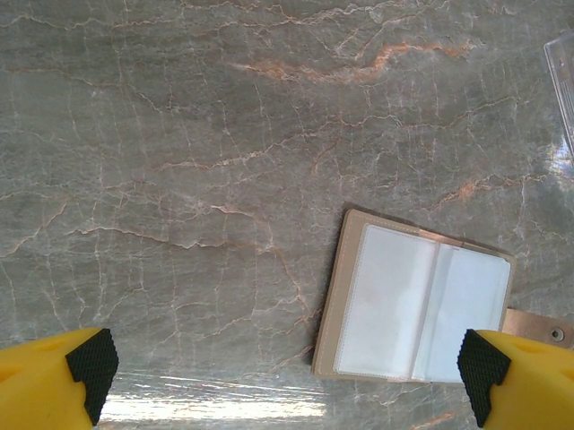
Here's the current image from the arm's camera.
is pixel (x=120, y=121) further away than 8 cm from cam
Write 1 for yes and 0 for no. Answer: 1
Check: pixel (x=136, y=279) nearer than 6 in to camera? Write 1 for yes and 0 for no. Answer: 0
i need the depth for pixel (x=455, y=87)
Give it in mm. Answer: 250 mm
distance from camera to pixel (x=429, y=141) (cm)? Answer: 24.4 cm
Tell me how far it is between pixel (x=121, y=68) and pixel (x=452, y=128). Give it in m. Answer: 0.216 m
